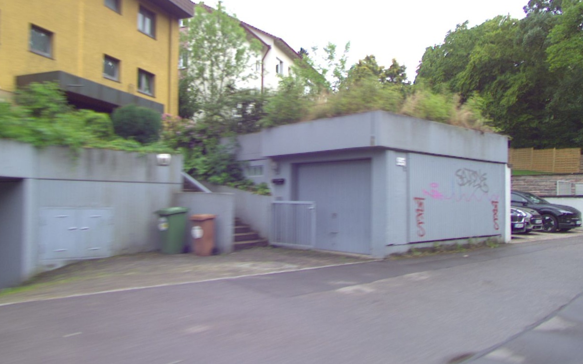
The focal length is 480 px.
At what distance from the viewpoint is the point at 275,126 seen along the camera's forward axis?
12.4 metres

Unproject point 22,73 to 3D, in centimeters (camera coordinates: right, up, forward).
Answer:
(-829, 324, 1399)

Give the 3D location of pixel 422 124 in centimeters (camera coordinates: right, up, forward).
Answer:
(296, 127, 1125)

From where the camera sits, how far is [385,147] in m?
10.5

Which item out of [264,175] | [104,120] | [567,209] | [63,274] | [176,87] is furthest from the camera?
[176,87]

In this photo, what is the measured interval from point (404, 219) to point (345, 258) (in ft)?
5.60

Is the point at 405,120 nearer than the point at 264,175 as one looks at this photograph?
Yes

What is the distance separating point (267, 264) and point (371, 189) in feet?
11.1

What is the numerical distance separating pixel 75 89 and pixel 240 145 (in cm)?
524

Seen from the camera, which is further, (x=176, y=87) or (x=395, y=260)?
(x=176, y=87)

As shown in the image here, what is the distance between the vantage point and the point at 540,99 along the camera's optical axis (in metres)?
38.6

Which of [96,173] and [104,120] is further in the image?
[104,120]

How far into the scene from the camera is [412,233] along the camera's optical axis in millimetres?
10953

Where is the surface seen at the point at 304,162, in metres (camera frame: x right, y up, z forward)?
(0.34, 0.49, 12.52)

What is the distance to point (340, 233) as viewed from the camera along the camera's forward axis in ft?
38.1

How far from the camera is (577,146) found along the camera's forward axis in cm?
3525

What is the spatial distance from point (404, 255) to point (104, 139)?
724 centimetres

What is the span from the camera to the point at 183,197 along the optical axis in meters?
11.8

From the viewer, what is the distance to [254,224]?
12.8m

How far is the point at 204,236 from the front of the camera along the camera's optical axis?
1060cm

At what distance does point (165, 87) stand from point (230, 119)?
8014 millimetres

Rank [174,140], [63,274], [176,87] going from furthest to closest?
[176,87]
[174,140]
[63,274]

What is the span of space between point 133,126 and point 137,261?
141 inches
